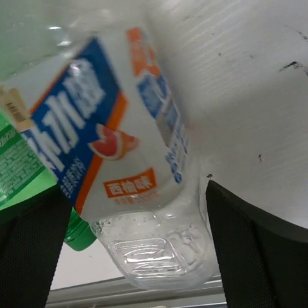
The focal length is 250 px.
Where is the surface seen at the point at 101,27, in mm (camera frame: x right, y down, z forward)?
(-27, -66, 130)

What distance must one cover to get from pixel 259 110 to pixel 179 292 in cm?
25.0

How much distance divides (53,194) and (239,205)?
8.6cm

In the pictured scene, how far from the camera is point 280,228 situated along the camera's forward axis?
0.079 meters

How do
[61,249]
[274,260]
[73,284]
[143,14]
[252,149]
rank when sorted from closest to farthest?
[274,260] < [143,14] < [252,149] < [61,249] < [73,284]

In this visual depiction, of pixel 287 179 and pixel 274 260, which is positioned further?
pixel 287 179

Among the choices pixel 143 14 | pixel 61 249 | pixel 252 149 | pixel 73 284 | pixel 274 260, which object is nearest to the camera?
pixel 274 260

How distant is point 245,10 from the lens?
0.116 m

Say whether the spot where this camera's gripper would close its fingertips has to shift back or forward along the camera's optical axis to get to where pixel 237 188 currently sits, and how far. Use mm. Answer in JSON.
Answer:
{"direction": "forward", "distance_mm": 24}

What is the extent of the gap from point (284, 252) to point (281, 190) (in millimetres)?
115

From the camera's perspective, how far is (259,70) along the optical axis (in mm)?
128

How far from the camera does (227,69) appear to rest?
0.131m

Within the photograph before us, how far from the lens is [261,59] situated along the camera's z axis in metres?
0.126

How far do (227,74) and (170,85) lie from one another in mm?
31

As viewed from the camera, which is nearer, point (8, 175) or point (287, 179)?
point (8, 175)

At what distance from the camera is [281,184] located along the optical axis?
16.4 cm

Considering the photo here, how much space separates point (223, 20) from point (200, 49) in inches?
0.65

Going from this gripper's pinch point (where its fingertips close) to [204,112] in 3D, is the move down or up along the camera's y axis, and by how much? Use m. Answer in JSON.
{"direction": "up", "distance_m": 0.043}

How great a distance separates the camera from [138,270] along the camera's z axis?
13.8cm

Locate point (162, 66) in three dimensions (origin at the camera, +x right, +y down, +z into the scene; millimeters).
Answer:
(4, -48, 137)

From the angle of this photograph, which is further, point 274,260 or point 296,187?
point 296,187

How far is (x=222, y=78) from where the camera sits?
0.134 meters

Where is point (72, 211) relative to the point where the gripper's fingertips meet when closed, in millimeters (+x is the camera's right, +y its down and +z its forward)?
(-46, 20, 17)

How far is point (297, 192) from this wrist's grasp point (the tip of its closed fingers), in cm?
10.4

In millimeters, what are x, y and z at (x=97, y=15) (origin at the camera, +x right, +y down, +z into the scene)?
(-29, -71, 128)

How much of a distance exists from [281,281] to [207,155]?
0.103 m

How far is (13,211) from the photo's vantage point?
95 mm
